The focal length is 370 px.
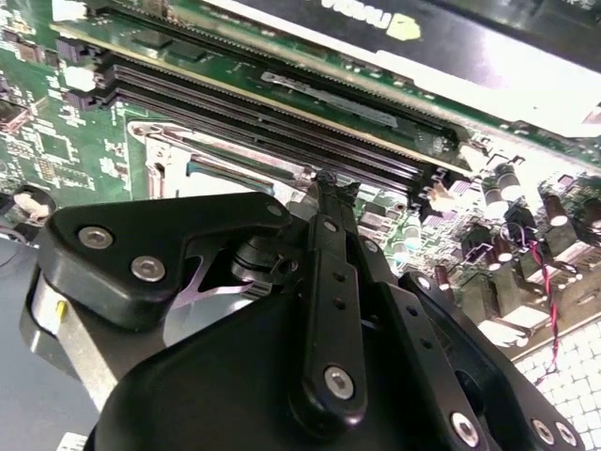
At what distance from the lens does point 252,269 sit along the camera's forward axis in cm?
10.8

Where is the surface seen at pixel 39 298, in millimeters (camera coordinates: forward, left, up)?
(75, 53, -15)

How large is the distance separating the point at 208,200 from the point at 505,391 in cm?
8.7

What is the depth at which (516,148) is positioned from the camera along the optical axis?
144 millimetres

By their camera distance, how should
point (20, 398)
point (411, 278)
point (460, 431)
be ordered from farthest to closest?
point (20, 398)
point (411, 278)
point (460, 431)

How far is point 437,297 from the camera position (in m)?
0.114

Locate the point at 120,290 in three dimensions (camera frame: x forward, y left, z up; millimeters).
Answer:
(66, 32, -12)

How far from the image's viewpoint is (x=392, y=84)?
64mm

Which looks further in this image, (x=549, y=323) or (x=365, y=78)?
(x=549, y=323)

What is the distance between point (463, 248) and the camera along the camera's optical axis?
18.2cm

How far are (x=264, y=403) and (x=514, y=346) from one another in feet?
0.581

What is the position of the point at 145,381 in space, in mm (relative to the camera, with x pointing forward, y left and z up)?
(55, 23, -24)

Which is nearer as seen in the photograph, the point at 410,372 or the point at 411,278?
the point at 410,372

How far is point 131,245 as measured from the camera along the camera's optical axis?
75 millimetres

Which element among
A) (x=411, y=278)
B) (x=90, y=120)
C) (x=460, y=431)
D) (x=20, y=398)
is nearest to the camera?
(x=460, y=431)

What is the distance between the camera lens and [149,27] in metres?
0.128

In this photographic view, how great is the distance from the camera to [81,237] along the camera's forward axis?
2.79 inches

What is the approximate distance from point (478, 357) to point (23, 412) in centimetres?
21.9

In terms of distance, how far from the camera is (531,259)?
0.175 m

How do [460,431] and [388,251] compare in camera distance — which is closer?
[460,431]

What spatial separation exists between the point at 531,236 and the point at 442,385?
110mm

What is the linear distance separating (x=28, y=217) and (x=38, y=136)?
79 millimetres

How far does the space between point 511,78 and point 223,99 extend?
11.1cm
